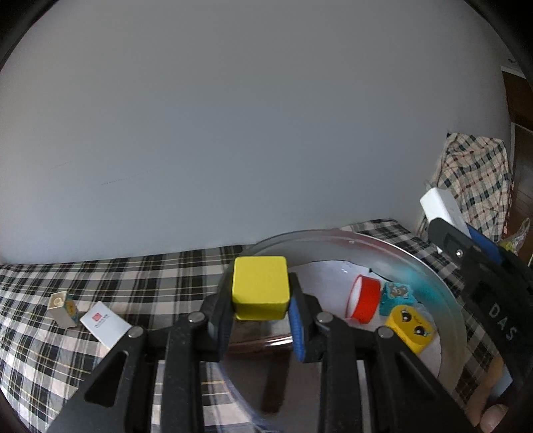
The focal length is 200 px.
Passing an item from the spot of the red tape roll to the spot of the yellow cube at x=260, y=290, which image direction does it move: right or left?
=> left
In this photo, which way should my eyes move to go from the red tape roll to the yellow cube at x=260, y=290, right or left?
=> left
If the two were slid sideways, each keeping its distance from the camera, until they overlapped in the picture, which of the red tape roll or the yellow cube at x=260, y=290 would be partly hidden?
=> the red tape roll
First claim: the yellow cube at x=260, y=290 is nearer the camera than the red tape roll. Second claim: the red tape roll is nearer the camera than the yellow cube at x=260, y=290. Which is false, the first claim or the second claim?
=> the second claim
